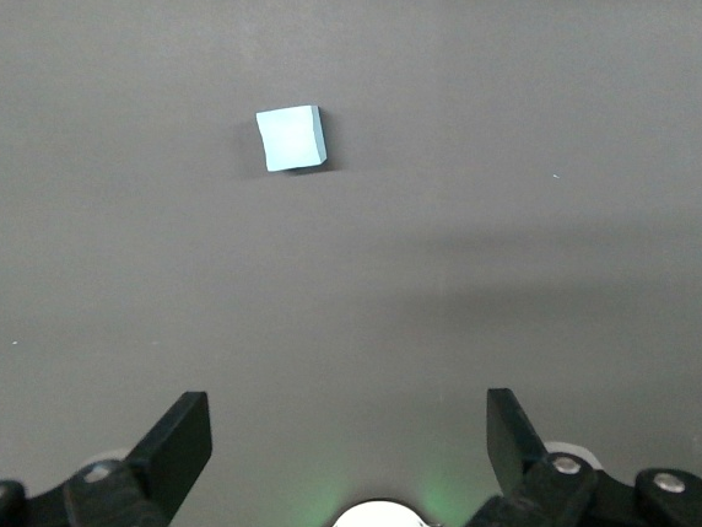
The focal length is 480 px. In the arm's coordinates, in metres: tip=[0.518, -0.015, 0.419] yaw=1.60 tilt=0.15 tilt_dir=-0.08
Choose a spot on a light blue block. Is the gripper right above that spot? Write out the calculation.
Light blue block: pixel (293, 140)
Spot straight below the gripper: (377, 210)
Gap right in the image ≈ -0.085 m
Gap up in the image ≈ 0.087 m
Image right, in the arm's axes = (cos(yaw), sin(yaw)) = (cos(1.60), sin(1.60)) = (-0.029, 1.000)
Image up, in the arm's axes = (-sin(yaw), cos(yaw)) = (-1.000, -0.029)
Move = gap right · image right + gap up · image up = -0.085 · (-0.029, 1.000) + 0.087 · (-1.000, -0.029) = (-0.085, -0.088) m
New position = tip + move = (0.518, -0.015) + (-0.085, -0.088) = (0.433, -0.103) m
Distance to move = √((-0.085)² + (-0.088)²) = 0.122 m
Lined up (within 0.02 m)? 0.122 ≥ 0.02, so no
